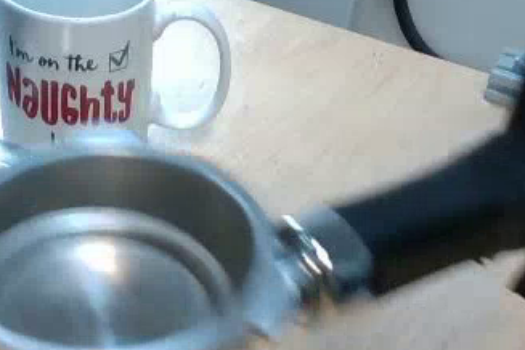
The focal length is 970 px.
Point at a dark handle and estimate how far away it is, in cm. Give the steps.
Position in the image: (500, 199)
Edges: (449, 164), (490, 255)
Size in pixels = √((490 − 449)² + (255 − 164)²) = 100 px
Actual size ≈ 2.5 cm
Depth = focal length × actual size / size in pixels = 970 × 2.5 / 100 = 24.2 cm
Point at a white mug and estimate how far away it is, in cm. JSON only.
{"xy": [97, 48], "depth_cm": 47.2}
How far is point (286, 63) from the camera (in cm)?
63.7
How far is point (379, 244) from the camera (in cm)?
21.9
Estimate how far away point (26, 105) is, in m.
0.497
